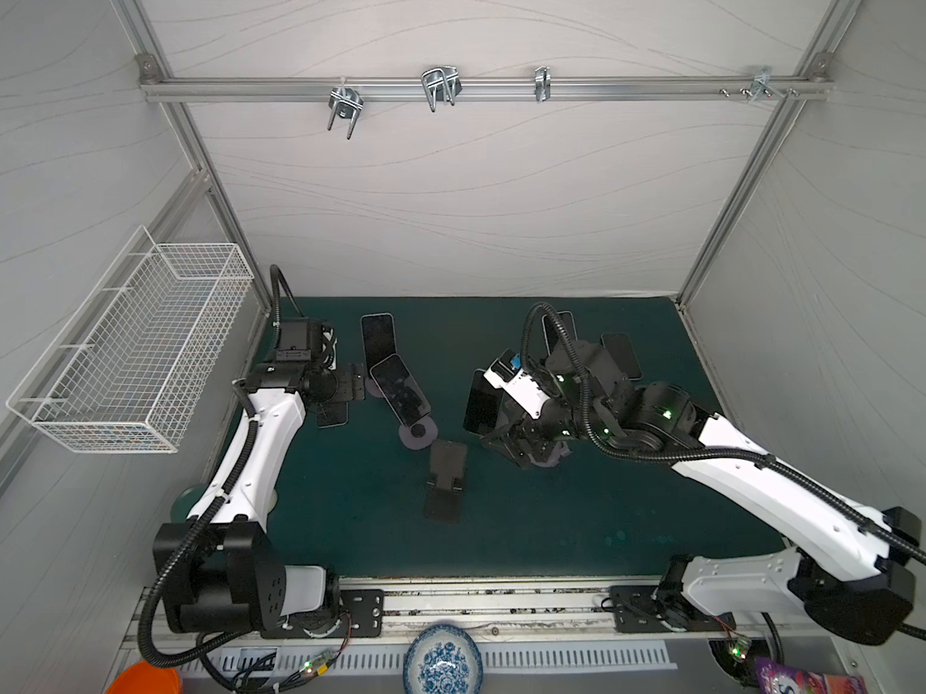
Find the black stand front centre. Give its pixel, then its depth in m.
(446, 507), 0.871 m
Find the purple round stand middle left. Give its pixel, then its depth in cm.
(422, 434), 97.5 cm
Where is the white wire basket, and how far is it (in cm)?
(126, 371), 69.2 cm
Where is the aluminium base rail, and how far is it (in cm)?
(698, 607), 62.9 cm
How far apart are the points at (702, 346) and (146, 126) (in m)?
1.36
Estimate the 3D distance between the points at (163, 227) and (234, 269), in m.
0.18
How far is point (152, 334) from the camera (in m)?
0.74
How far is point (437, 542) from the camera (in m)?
0.83
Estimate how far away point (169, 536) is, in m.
0.40
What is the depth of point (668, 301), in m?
1.27
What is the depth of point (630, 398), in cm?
50.8
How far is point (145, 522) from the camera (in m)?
0.79
